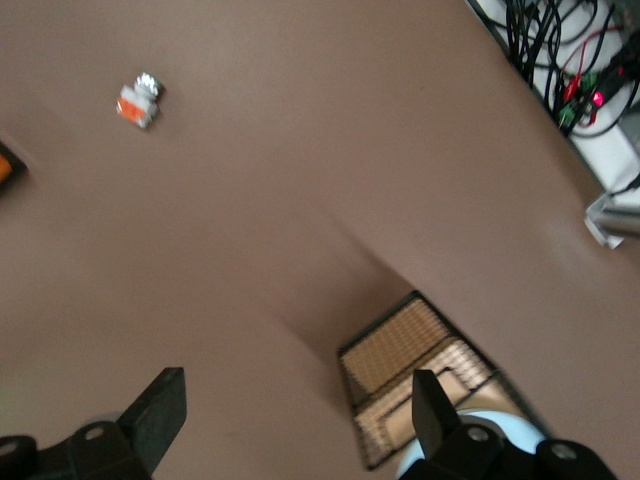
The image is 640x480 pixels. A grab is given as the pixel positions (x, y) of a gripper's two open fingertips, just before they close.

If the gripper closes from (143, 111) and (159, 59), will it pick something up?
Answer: No

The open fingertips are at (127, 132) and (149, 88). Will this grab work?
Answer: No

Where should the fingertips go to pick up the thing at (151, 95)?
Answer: [[121, 87], [163, 117]]

